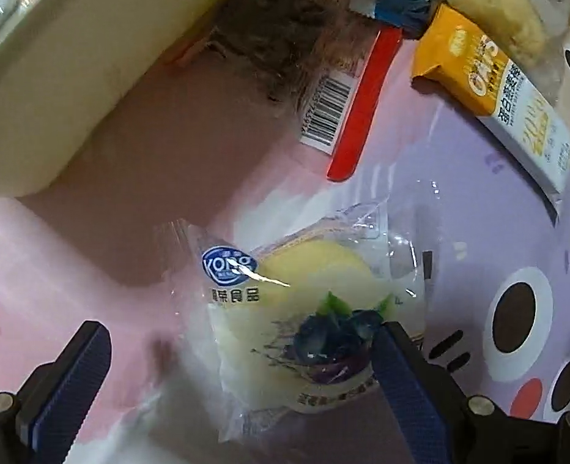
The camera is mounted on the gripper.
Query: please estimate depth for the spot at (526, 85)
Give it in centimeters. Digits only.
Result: 15.7
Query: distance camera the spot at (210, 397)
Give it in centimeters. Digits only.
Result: 14.3
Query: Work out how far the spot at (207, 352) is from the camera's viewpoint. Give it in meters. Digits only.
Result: 0.142
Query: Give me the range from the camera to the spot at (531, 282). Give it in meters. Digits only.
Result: 0.181
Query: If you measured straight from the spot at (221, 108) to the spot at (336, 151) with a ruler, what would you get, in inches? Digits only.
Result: 2.0
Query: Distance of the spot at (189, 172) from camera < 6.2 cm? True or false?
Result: False.
